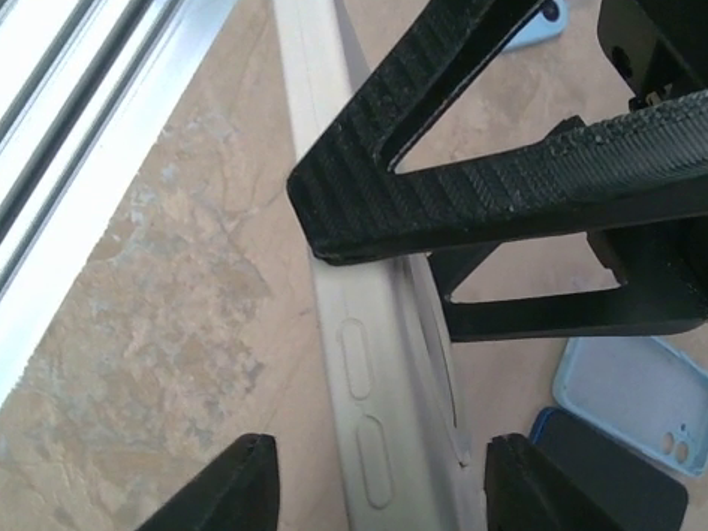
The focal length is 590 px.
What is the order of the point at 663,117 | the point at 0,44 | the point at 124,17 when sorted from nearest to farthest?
the point at 663,117, the point at 0,44, the point at 124,17

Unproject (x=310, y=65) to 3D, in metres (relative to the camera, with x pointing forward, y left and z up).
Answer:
(0.101, 0.007, 0.035)

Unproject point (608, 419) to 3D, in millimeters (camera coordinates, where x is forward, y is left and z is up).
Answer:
(394, -175, -106)

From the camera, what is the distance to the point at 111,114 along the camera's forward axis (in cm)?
29.0

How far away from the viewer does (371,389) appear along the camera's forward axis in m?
0.08

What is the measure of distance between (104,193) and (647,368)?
36.8 centimetres

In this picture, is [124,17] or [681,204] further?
[124,17]

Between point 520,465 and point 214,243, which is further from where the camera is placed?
point 214,243

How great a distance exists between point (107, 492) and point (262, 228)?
148 millimetres

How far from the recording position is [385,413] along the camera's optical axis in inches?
3.10

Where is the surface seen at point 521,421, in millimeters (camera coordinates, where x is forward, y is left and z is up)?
(369, -107, -99)

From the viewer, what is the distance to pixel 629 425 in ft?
1.31

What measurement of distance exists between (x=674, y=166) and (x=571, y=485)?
0.04 m

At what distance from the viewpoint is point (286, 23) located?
0.349ft

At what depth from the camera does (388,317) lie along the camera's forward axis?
8.3 cm

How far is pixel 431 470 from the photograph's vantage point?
76 millimetres

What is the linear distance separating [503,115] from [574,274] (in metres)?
0.12

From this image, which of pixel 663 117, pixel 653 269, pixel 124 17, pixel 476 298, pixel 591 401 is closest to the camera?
pixel 663 117

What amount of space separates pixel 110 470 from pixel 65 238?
11.1 cm

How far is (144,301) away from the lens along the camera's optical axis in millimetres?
289

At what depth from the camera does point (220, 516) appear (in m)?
0.07

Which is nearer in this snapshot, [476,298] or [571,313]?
[571,313]

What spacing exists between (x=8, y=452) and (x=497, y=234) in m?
0.27
